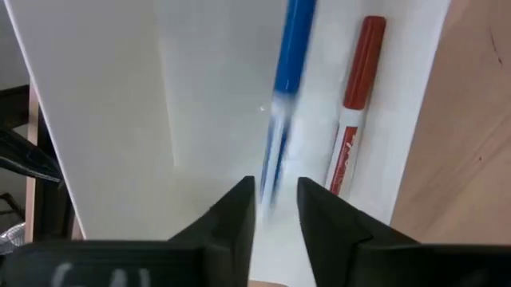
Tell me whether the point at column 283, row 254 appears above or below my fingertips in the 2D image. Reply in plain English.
The point at column 283, row 254 appears below the fingertips in the 2D image.
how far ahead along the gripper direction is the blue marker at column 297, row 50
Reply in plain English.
About 52 millimeters, forward only.
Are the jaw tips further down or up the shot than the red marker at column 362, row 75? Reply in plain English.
In the shot, the jaw tips appear further down.
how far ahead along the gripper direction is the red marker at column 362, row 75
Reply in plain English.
About 43 millimeters, forward only.
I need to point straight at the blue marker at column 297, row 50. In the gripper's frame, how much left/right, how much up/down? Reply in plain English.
It's 11 millimeters right and 56 millimeters up in the gripper's frame.
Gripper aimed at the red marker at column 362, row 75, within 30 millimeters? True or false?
False.
